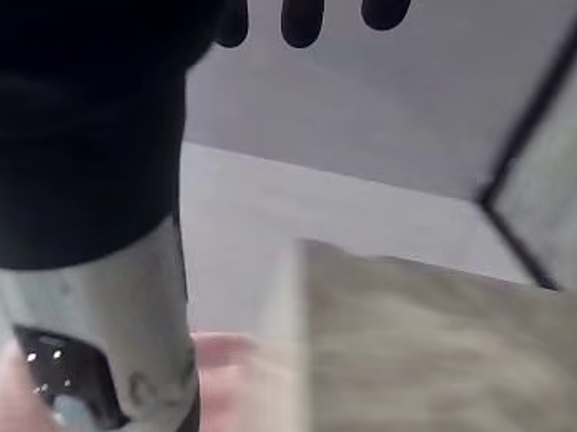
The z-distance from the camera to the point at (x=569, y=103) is one thousand one hundred forty-five millimetres.
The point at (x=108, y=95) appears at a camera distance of sixty-one millimetres.
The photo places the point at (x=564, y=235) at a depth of one thousand one hundred ten millimetres.
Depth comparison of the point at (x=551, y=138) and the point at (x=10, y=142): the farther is the point at (x=551, y=138).
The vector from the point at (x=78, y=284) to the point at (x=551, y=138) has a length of one thousand two hundred eighty-three millimetres.
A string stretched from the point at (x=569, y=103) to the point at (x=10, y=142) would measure one thousand two hundred eighty-two millimetres.
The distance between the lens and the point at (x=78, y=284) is seventy-three millimetres.
